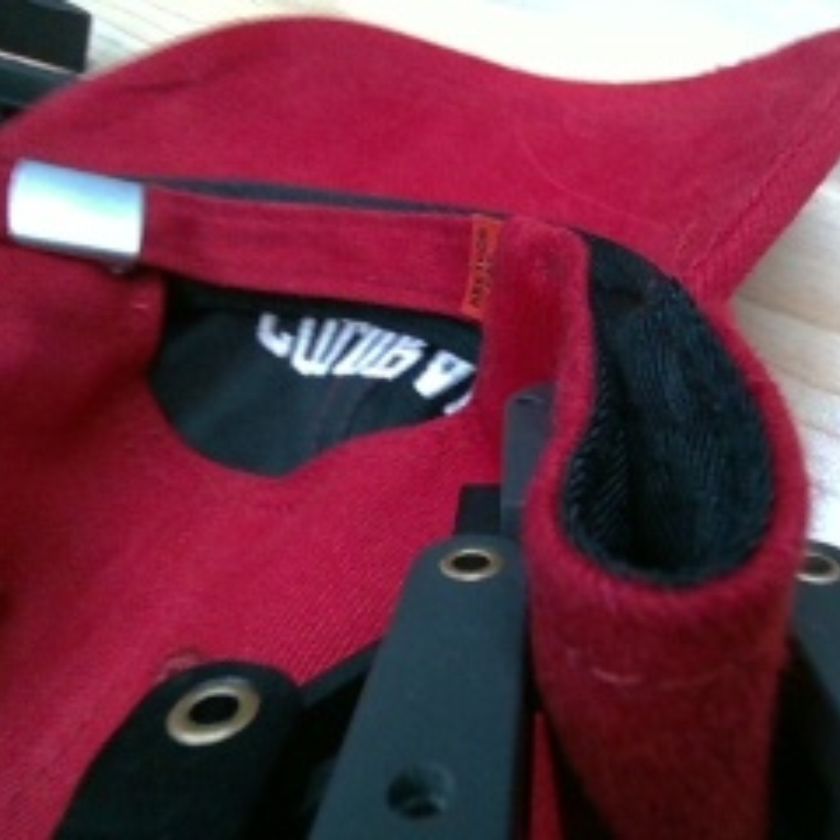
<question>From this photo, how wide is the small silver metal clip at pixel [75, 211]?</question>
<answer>0.7 inches</answer>
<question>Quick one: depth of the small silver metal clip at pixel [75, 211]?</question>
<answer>6.2 inches</answer>
